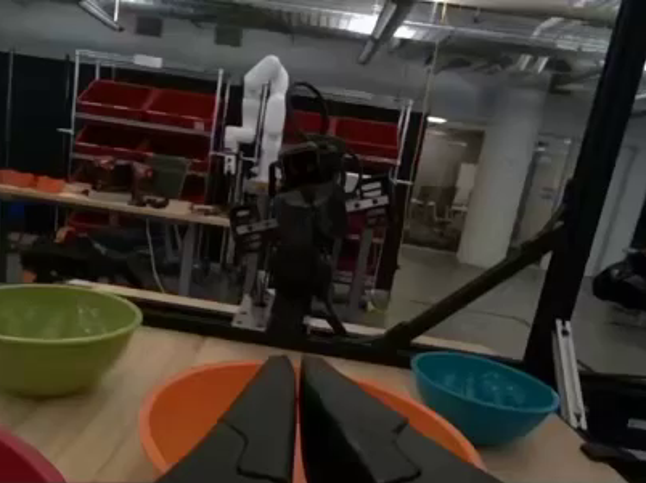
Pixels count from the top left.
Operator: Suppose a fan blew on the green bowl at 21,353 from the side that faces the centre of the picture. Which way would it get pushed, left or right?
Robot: Left.
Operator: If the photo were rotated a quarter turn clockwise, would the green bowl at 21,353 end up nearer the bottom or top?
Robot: Top.
